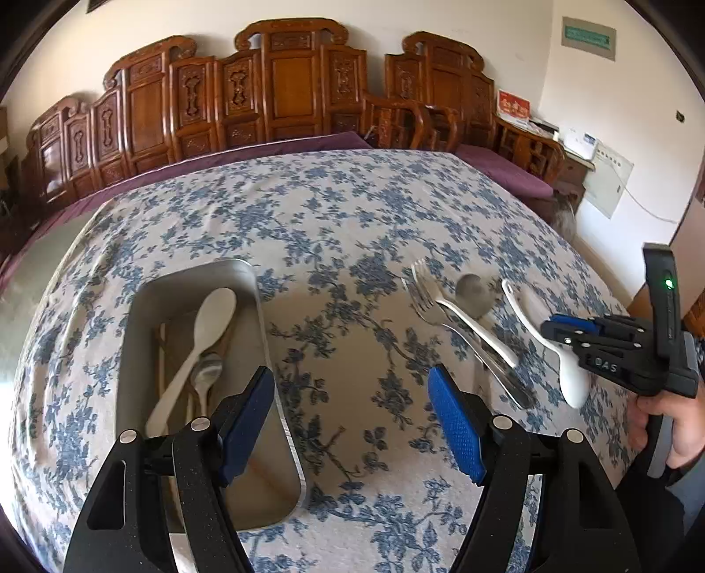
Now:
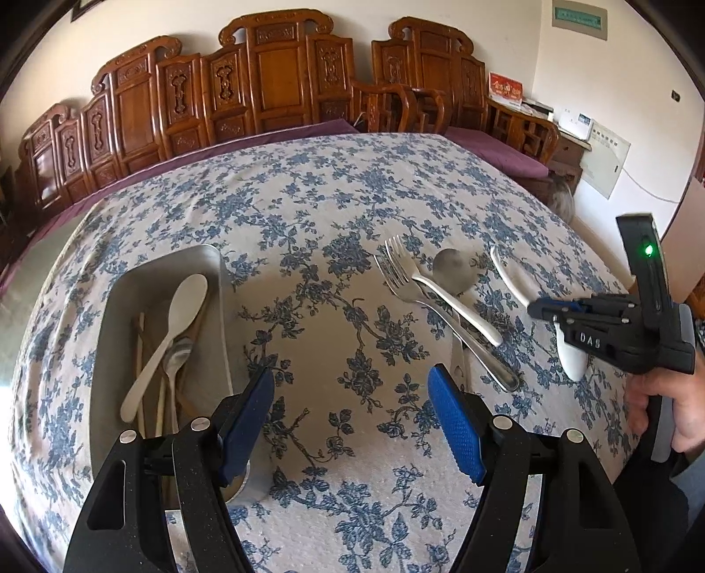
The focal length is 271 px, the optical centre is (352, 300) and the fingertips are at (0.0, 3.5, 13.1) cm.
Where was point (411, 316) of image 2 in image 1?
[437, 339]
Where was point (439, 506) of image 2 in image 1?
[464, 513]
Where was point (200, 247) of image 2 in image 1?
[228, 261]
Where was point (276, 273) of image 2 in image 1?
[305, 291]
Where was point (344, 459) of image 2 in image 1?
[379, 474]
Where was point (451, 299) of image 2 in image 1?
[472, 322]
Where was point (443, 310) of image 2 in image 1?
[465, 333]
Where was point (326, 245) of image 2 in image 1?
[353, 265]
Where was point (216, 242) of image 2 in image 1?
[239, 254]
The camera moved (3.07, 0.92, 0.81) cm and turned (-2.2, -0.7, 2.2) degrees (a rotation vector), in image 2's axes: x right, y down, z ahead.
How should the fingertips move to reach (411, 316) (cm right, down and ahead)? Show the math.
In image 1: (437, 339)
Lens distortion: too large to triangulate
Depth by eye ≈ 23.7 cm
Right of the camera ≈ 5.3 cm
Down from the camera ≈ 1.5 cm
From the fingertips = (right, down, depth) − fingertips = (5.3, 1.5, 23.7) − (0.0, 3.5, 13.1) = (5.3, -2.0, 10.6) cm
Between the fingers? no
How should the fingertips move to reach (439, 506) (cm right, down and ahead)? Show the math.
In image 1: (464, 513)
Lens distortion: too large to triangulate
Depth by eye ≈ 13.4 cm
Right of the camera ≈ 5.8 cm
Down from the camera ≈ 13.6 cm
From the fingertips = (right, down, depth) − fingertips = (5.8, 13.6, 13.4) − (0.0, 3.5, 13.1) = (5.8, 10.1, 0.3) cm
Between the fingers? no
